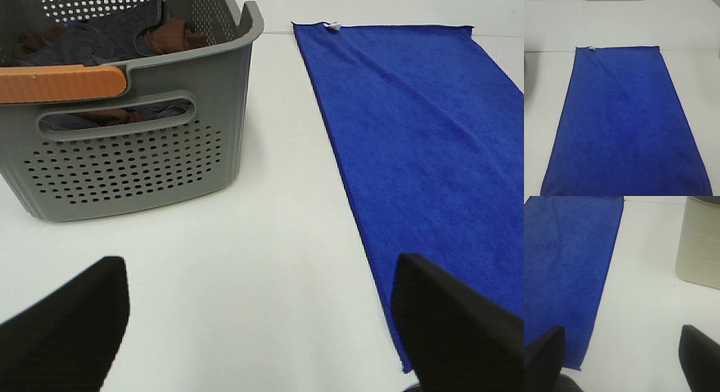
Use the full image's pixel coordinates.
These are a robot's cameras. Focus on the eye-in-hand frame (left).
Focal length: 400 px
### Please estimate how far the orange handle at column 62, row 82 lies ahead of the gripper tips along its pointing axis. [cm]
18.4 cm

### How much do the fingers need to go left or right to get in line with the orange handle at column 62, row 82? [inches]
left: 5.2 in

